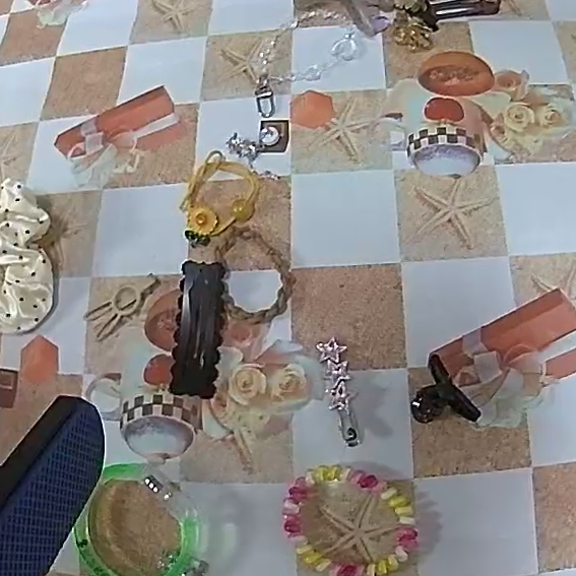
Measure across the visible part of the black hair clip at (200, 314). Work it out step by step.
Physical size ≈ 7.9 cm
Endpoints: (191, 395), (206, 263)
Size in pixels = √((206 - 191)² + (395 - 263)²) = 133 px
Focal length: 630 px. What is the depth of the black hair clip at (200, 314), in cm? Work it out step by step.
Depth = focal length · physical size / size in pixels = 630 · 7.9 / 133 = 37.4 cm
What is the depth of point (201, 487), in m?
0.325
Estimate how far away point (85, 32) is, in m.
0.464
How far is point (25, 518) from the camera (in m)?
0.077
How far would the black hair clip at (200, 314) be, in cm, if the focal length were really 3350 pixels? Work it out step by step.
Depth = focal length · physical size / size in pixels = 3350 · 7.9 / 133 = 199.0 cm
